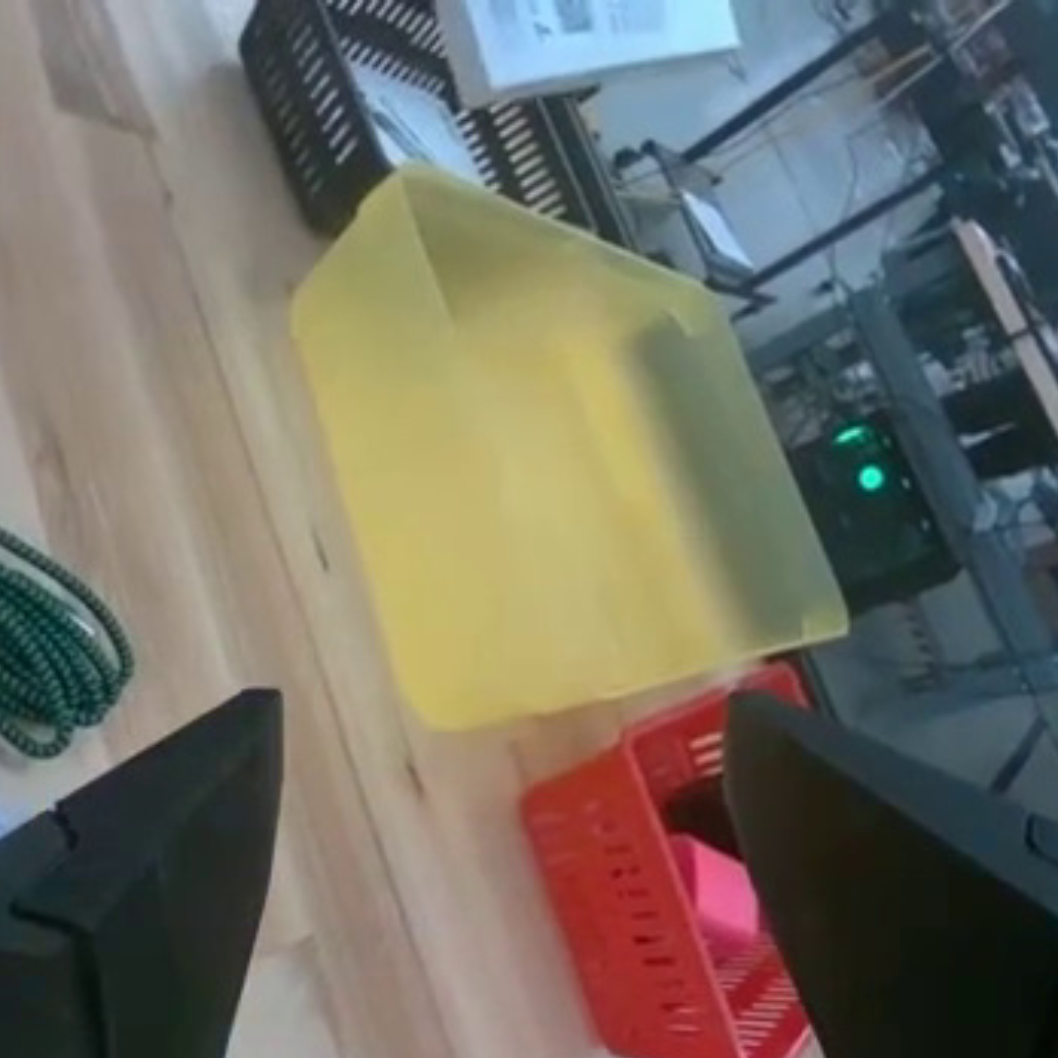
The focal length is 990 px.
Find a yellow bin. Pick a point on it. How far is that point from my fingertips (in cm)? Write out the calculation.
Where the fingertips would meet: at (512, 721), depth ~ 10.9 cm
Yellow bin: at (589, 550), depth ~ 45.0 cm
Ahead = object depth - fingertip depth = 45.0 - 10.9 = 34.1 cm
Right of the fingertips ~ 6.8 cm
Down from the fingertips ~ -2.0 cm
Total distance = sqrt(ahead**2 + right**2 + down**2) = sqrt(34.1**2 + 6.8**2 + (-2.0)**2) = 34.8 cm
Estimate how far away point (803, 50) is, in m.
3.025
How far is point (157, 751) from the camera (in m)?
0.087
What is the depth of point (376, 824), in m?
0.294
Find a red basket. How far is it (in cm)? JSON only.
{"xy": [693, 1010], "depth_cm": 29.6}
